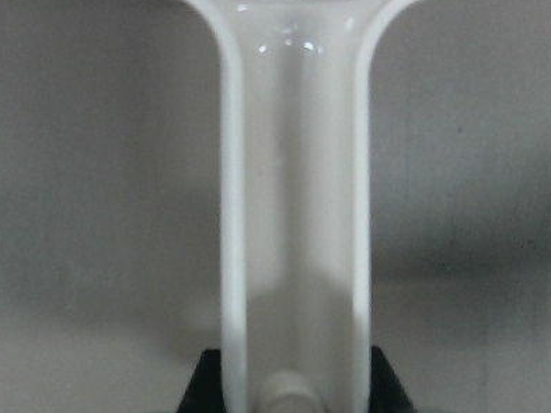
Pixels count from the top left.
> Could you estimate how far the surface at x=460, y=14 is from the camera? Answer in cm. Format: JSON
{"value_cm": 22.0}
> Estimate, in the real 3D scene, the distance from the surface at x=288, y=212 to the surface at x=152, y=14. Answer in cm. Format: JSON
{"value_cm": 9.2}
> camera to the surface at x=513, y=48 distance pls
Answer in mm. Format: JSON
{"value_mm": 223}
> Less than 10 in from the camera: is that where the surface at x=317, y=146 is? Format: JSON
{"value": true}
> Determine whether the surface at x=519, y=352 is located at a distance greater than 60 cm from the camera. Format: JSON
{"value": false}
